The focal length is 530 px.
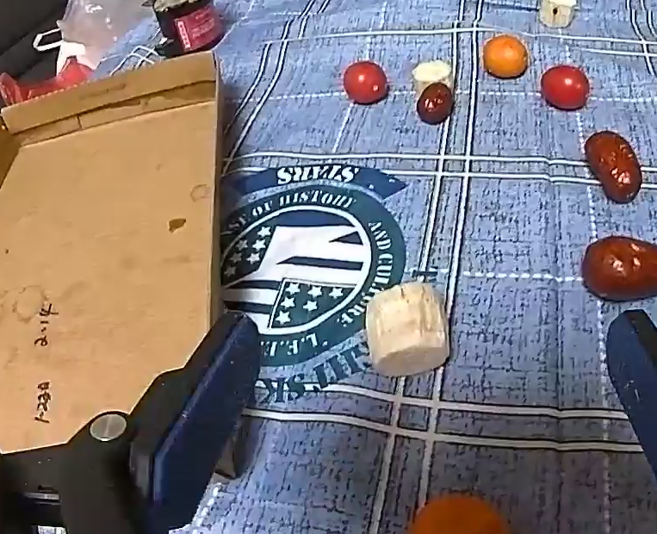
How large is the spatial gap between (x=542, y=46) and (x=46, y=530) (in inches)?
17.06

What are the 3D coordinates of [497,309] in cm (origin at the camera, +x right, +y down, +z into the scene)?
(7.5, 2.1, 23.2)

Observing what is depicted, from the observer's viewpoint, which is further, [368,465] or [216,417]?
[368,465]

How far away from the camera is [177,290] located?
27.1cm

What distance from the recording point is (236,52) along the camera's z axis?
0.432 metres

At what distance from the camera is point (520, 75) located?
13.44 inches

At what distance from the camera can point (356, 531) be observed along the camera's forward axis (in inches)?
7.18

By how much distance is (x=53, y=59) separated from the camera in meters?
1.012

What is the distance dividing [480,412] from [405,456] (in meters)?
0.035

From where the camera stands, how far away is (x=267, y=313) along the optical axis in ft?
0.851

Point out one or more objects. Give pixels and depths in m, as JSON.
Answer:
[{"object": "blue plaid tablecloth", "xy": [545, 429], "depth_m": 0.191}, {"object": "red jar", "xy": [183, 15], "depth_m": 0.428}, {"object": "empty cardboard tray", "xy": [70, 265], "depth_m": 0.293}]

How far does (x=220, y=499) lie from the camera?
200 mm

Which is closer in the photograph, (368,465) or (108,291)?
(368,465)

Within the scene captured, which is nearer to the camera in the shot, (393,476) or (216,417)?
(216,417)

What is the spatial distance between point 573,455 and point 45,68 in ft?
3.954

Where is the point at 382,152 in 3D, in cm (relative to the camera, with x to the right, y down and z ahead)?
(3.3, -7.0, 31.8)

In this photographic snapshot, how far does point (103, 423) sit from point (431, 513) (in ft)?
0.395

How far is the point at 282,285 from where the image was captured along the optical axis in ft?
0.879
